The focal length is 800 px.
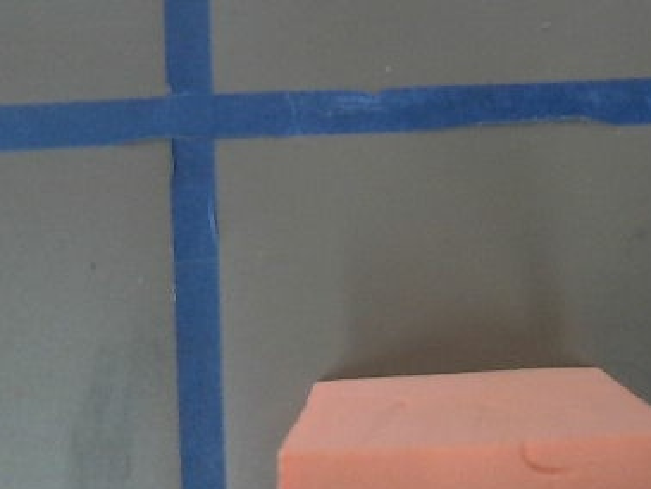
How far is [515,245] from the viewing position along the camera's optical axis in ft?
0.57

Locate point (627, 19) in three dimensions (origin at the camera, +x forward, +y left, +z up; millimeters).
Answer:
(171, -66, 49)

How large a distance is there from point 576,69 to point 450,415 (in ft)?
0.28

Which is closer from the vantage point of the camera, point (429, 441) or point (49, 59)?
point (429, 441)

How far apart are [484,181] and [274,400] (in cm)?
6.8

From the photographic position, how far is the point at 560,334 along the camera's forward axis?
0.17 metres

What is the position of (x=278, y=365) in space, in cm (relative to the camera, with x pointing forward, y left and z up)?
(18.0, 1.1, -2.7)

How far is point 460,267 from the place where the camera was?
17.5 cm

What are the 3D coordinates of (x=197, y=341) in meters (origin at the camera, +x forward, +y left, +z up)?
(0.182, 0.029, -0.022)

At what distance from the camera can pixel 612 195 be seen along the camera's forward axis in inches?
6.76

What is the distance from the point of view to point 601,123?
172 mm

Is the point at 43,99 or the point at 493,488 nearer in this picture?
the point at 493,488

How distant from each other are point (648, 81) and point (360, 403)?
3.71 inches

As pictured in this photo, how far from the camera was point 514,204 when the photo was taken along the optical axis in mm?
174

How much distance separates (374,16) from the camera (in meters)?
0.18

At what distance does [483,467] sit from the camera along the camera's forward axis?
0.374 ft

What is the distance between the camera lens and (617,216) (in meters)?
0.17

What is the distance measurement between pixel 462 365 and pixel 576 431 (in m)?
0.06

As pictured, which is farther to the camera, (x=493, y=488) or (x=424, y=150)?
(x=424, y=150)

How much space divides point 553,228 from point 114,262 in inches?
3.86

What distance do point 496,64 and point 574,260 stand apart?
0.05m
